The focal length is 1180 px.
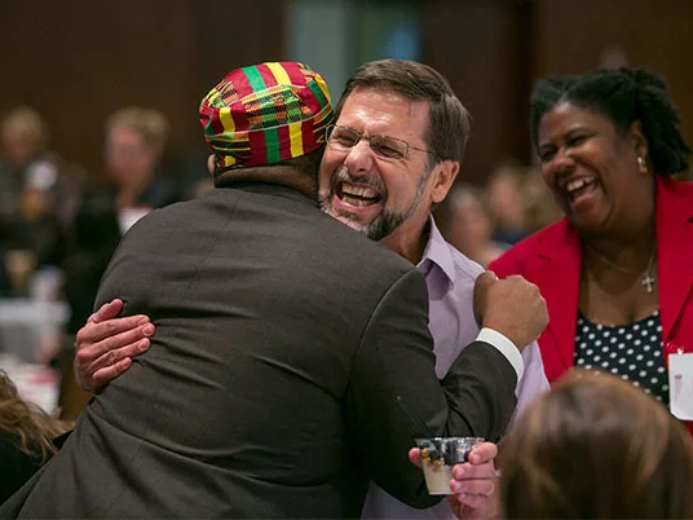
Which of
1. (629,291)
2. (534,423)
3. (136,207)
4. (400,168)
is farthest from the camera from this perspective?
(136,207)

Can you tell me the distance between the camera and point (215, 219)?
2.14 metres

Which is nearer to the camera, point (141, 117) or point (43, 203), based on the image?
point (141, 117)

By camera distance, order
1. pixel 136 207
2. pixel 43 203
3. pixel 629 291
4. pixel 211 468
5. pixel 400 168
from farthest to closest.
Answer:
pixel 43 203 → pixel 136 207 → pixel 629 291 → pixel 400 168 → pixel 211 468

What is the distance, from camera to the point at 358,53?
13.8 meters

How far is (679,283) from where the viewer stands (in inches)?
116

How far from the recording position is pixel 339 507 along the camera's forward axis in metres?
2.08

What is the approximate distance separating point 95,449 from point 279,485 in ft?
1.13

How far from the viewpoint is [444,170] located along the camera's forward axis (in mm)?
2533

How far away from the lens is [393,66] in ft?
8.03

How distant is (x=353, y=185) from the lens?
2.42 metres

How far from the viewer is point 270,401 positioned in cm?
196

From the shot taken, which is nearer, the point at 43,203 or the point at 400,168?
the point at 400,168

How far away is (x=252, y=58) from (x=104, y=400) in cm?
1091

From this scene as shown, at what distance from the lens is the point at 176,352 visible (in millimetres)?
2043

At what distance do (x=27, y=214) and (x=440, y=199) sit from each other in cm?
779

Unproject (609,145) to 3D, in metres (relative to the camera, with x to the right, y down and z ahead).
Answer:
(0.69, -0.30, 3.07)

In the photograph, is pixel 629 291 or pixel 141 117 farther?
pixel 141 117

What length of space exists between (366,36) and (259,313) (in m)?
12.2

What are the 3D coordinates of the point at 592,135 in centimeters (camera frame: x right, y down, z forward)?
(65, -33, 307)

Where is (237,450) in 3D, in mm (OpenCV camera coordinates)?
(-180, 314, 1944)

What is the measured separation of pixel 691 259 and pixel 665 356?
10.2 inches

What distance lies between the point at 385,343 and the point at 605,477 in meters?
0.61
